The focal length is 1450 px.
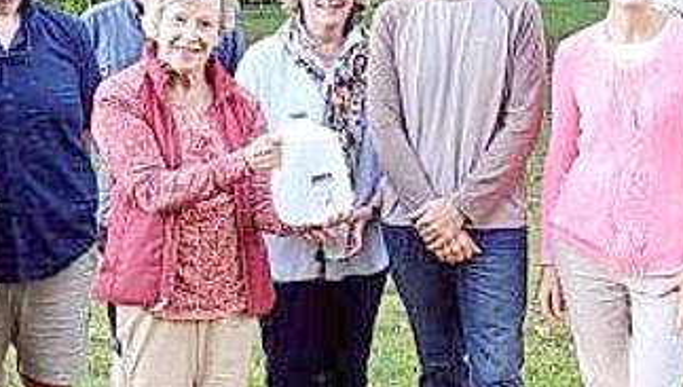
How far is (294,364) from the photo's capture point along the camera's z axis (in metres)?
3.73

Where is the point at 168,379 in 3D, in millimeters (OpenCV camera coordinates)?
(-387, 418, 3301)

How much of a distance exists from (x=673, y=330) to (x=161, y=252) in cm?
115

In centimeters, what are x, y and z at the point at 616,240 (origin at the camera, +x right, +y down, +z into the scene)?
(62, 10, 324)

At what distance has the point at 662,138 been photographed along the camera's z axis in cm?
318

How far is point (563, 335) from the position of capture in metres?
5.92

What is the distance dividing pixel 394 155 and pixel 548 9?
17172 mm

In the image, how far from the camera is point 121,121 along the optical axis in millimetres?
3245

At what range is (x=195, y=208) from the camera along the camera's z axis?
329 cm

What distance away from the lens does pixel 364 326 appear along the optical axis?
379cm

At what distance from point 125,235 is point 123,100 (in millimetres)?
300

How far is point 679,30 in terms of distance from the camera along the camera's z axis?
3229 millimetres

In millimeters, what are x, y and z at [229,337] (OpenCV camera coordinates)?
(-256, 331, 3372)

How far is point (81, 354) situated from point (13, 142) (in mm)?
569

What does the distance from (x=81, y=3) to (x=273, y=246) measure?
946 inches

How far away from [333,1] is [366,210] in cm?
53

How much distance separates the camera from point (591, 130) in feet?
10.8

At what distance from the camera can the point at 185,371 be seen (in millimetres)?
3323
